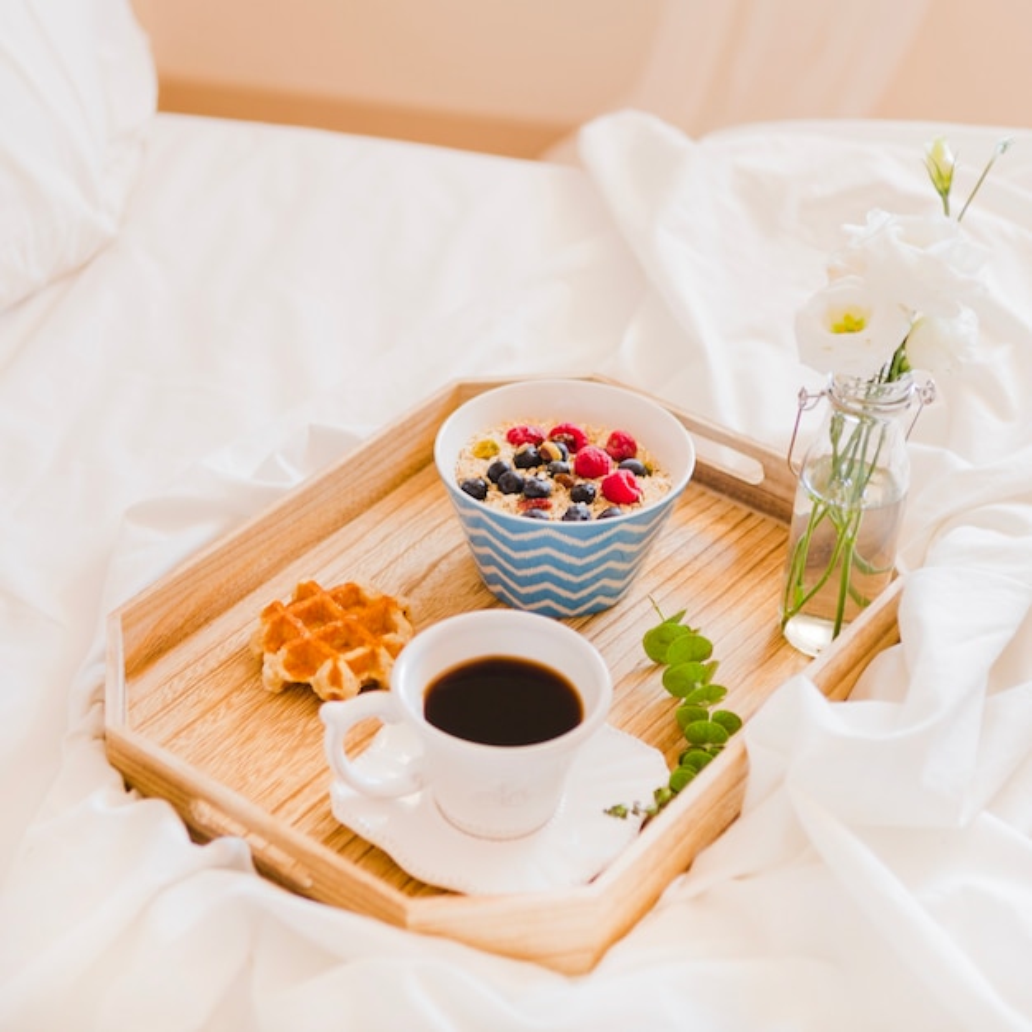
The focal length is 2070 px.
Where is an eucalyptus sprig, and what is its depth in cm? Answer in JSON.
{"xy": [689, 704], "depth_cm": 100.8}
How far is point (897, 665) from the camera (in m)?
0.996
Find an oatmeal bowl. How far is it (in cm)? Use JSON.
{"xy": [562, 488], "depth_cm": 106.3}
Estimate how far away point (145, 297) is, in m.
1.332
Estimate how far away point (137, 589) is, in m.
1.057
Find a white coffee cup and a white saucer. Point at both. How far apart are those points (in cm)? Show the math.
White coffee cup: at (462, 760), depth ≈ 88.5 cm
White saucer: at (521, 856), depth ≈ 92.0 cm
Difference across the image ≈ 5.3 cm
Depth difference = 92.0 − 88.5 = 3.5 cm
Total distance = √(difference across the image² + depth difference²) = √(5.3² + 3.5²) = 6.4 cm
